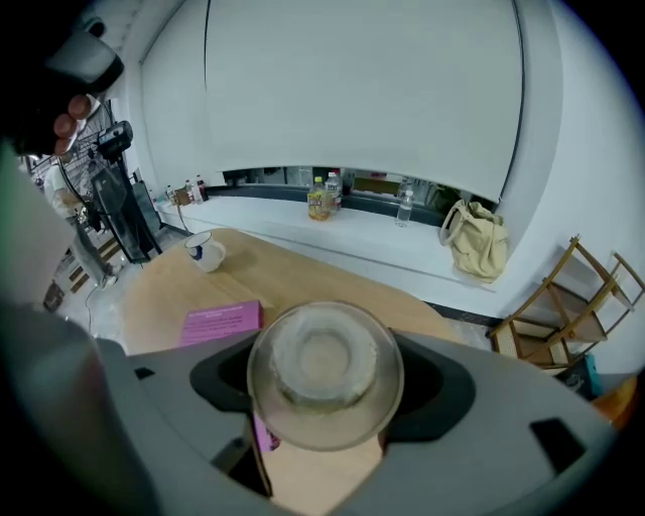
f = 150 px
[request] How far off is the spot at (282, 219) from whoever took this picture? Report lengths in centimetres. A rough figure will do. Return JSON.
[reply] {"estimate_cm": 78}
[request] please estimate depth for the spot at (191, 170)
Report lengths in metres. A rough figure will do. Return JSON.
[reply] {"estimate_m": 1.00}
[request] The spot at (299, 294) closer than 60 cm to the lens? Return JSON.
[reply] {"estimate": true}
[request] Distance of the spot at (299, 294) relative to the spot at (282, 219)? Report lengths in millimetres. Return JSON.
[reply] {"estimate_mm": 557}
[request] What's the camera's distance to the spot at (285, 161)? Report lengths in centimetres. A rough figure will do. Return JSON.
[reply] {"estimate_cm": 73}
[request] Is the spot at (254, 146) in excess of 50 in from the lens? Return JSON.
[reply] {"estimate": false}
